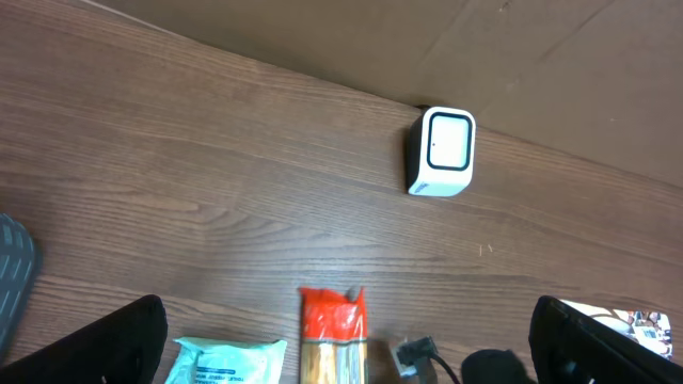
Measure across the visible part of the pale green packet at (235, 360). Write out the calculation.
Real span ~ 12.5 cm
Edges: (176, 360), (283, 360)
Span in the image = 283 - 176 = 107 px
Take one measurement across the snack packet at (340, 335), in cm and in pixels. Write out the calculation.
Real span ~ 8.8 cm
Edges: (303, 336), (367, 335)
Span in the image = sqrt((367 - 303)**2 + (336 - 335)**2) = 64 px
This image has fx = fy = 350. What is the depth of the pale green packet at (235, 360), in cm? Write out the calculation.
Depth = focal length * real span / span in the image = 350 * 12.5 / 107 = 40.9 cm
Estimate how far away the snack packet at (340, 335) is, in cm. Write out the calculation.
Depth = focal length * real span / span in the image = 350 * 8.8 / 64 = 48.1 cm
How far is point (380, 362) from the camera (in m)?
0.476
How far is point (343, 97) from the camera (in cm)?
58.8
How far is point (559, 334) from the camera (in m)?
0.076
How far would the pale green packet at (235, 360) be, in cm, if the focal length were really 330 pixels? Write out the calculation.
Depth = focal length * real span / span in the image = 330 * 12.5 / 107 = 38.6 cm
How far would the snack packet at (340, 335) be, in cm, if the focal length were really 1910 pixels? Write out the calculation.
Depth = focal length * real span / span in the image = 1910 * 8.8 / 64 = 262.6 cm
